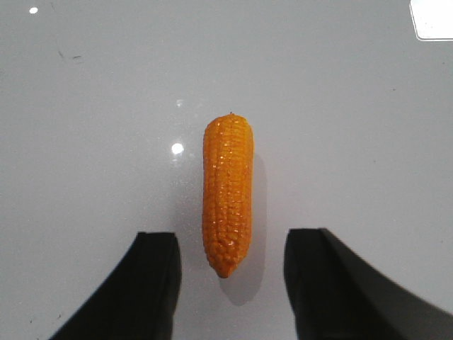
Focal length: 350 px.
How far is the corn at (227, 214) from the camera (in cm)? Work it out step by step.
Physical size ≈ 13.3 cm
Endpoints: (227, 277), (228, 115)
Size in the image = √((228 - 227)² + (277 - 115)²) = 162 px
Distance from the camera = focal length × physical size / size in the image = 350 × 13.3 / 162 = 28.7 cm
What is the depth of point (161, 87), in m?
0.38
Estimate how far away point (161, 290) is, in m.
0.09
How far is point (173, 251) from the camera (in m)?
0.10
